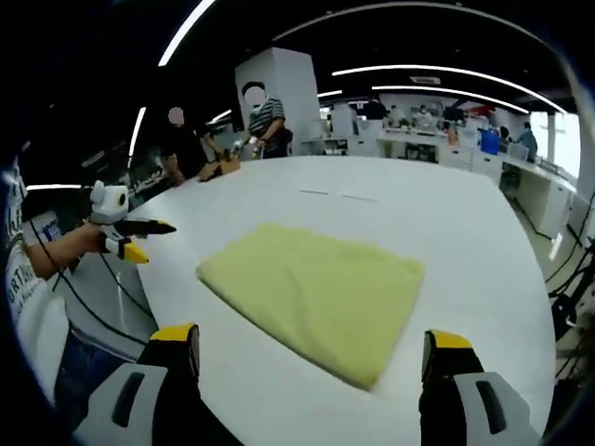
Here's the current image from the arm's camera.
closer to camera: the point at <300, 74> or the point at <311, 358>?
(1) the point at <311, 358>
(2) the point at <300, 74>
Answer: 1
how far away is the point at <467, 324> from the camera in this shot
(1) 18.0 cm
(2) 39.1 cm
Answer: 1
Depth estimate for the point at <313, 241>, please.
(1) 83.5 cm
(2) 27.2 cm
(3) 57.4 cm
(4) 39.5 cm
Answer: 4
